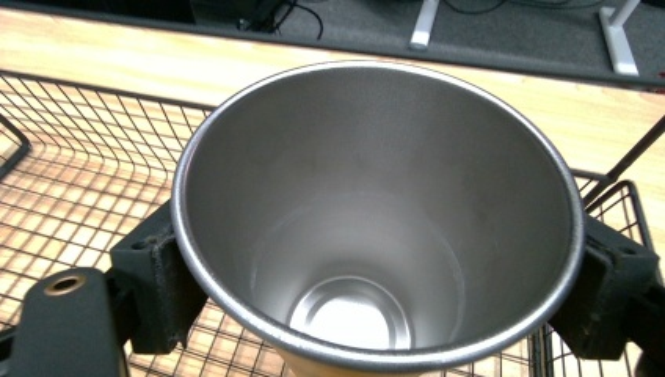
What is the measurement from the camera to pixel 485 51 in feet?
4.39

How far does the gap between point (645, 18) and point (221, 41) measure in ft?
6.11

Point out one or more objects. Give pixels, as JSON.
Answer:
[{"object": "stainless steel cup", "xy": [377, 212]}]

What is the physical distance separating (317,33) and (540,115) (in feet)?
4.43

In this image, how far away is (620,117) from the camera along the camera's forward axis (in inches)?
10.23

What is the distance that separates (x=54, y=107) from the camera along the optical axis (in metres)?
0.29

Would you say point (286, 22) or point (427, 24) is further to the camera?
point (286, 22)

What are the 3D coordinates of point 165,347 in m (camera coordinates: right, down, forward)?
(-0.034, 0.033, 0.070)

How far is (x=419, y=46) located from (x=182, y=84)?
1.22 metres

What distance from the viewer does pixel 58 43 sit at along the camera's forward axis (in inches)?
13.35

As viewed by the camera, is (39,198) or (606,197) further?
(39,198)

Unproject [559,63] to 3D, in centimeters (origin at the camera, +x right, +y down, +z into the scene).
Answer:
(86.2, -47.2, 128.3)

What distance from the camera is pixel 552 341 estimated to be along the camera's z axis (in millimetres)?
171

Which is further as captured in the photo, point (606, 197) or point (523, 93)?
point (523, 93)

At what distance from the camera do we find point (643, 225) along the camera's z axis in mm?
125

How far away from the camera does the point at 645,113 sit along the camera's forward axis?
260mm

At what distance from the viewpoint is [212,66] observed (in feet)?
1.02

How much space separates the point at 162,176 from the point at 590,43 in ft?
5.54
